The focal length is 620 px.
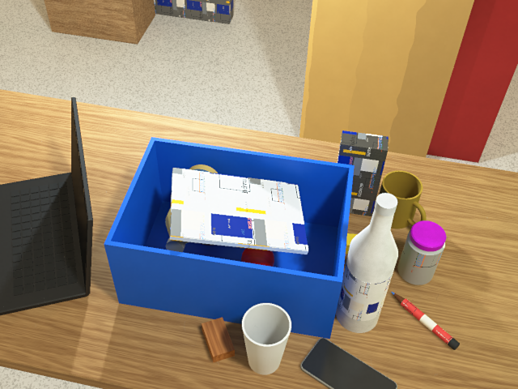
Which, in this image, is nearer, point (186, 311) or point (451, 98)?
point (186, 311)

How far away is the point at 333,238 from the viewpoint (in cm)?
121.3

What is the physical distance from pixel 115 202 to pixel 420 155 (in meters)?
1.73

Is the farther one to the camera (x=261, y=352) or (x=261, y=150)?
(x=261, y=150)

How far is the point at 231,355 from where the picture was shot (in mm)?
1034

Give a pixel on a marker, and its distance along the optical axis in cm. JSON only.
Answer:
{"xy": [427, 322], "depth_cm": 107.6}

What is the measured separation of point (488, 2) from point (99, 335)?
182.2cm

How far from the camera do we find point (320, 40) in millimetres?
2369

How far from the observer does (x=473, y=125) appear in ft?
8.46

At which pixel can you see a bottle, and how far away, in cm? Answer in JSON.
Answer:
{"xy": [368, 270], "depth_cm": 94.2}

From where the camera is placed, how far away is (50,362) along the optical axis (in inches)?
40.22

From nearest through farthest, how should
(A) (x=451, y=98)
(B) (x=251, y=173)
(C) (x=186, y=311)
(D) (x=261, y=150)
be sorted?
(C) (x=186, y=311) → (B) (x=251, y=173) → (D) (x=261, y=150) → (A) (x=451, y=98)

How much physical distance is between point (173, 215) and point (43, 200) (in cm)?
38.3

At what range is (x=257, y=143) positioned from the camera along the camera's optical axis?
140.0cm

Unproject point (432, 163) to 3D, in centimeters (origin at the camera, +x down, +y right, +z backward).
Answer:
(-6.9, 38.7, -137.1)

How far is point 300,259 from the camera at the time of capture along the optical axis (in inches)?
46.30

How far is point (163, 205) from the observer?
4.138 feet

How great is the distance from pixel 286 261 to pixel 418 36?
1414mm

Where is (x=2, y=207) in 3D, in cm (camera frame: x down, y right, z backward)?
(2.7, -51.4, -123.4)
